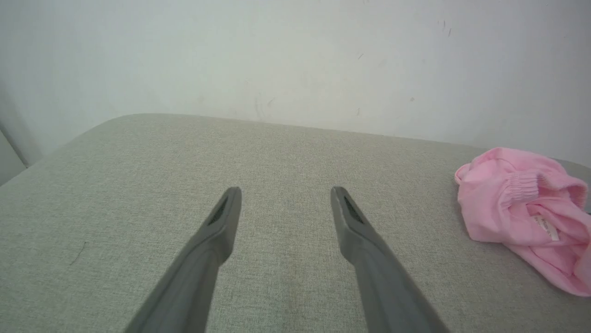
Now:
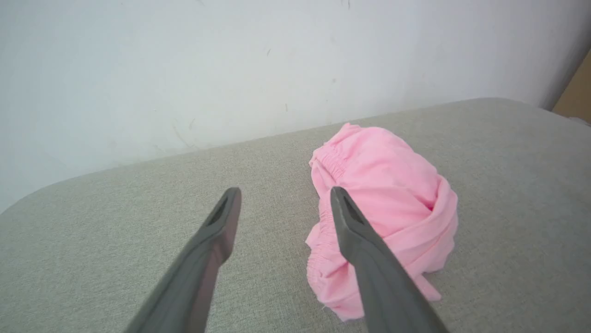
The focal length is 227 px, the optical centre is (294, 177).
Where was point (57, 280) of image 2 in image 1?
[150, 173]
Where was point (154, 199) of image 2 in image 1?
[236, 142]
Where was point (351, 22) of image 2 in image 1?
[446, 48]
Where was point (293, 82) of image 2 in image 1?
[373, 88]
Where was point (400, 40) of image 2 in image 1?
[489, 77]
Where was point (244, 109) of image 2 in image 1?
[321, 101]
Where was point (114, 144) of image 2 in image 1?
[203, 98]
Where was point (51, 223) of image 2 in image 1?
[150, 135]
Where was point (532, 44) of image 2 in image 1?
out of view
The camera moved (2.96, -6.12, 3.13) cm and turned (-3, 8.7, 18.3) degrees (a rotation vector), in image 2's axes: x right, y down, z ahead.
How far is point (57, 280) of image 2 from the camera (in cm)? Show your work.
Match in image 1: (150, 173)
Lens distortion: too large to triangulate
Depth by eye ≈ 21.6 cm
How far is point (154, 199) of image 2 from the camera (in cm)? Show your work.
Match in image 1: (236, 142)
Lens distortion: small
With the camera's turn undone = (236, 142) rotated by (3, -8.7, -18.3) degrees = (187, 155)
Shift in y = 155 - 199 = -44 px
Pixels from centre = 155 - 177 = -22 px
Depth = (focal length * move down - pixels from centre * move ahead) / shift = (227 * (-6.12) - (-22) * 3.13) / (-44) = (-1389.24 - (-68.86)) / (-44) = -1320.38 / (-44) = 30.0 cm
